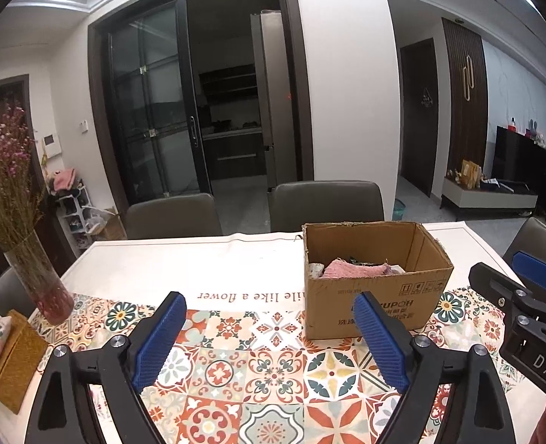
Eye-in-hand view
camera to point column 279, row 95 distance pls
138 cm
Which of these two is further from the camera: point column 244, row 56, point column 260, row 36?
Point column 244, row 56
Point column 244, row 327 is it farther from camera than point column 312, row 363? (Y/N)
Y
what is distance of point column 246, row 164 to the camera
334 cm
